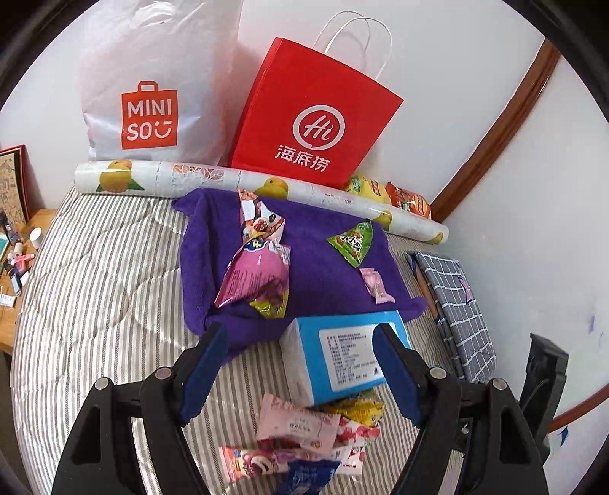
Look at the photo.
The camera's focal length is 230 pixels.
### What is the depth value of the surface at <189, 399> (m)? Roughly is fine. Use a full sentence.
The estimated depth of the surface at <189, 399> from the camera is 0.06 metres.

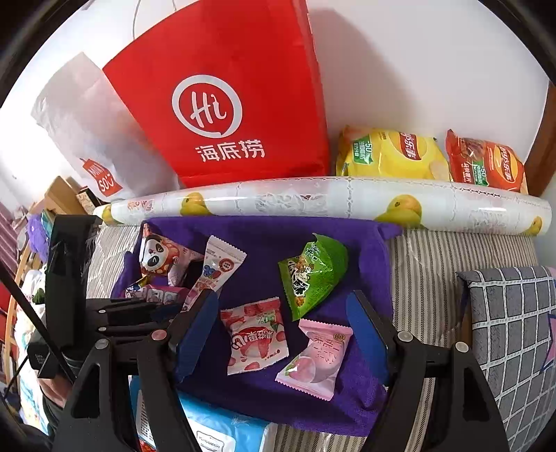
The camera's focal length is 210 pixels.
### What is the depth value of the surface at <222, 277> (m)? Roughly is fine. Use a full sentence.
The estimated depth of the surface at <222, 277> from the camera is 0.18 metres.

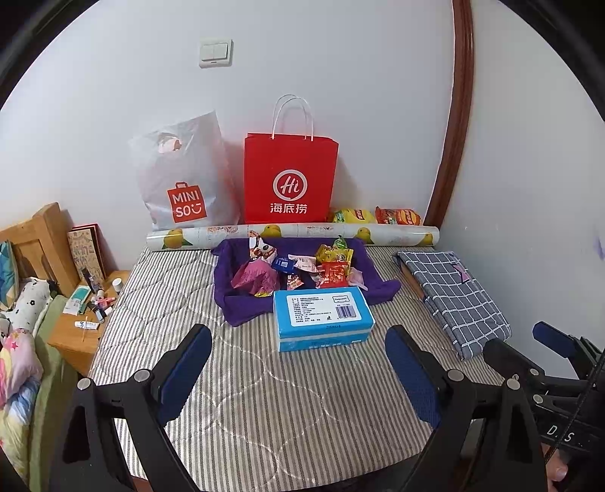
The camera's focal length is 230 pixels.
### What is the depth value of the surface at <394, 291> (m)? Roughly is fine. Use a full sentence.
The estimated depth of the surface at <394, 291> from the camera is 0.45 metres.

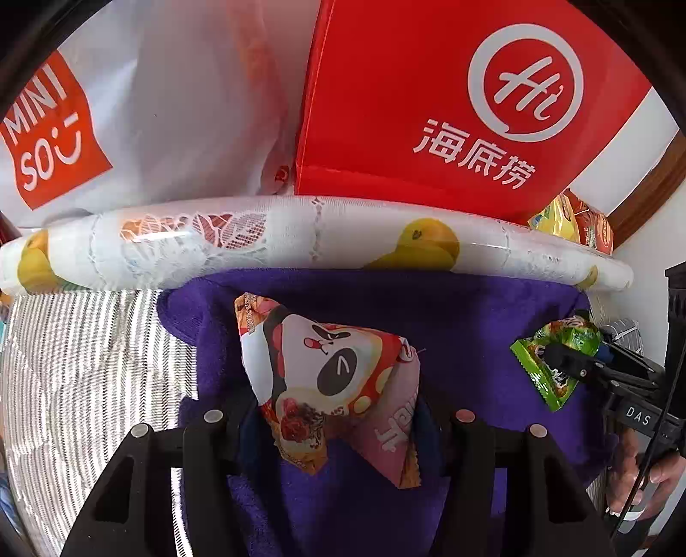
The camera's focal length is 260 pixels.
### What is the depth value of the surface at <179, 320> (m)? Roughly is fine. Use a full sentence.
The estimated depth of the surface at <179, 320> from the camera is 0.13 metres.

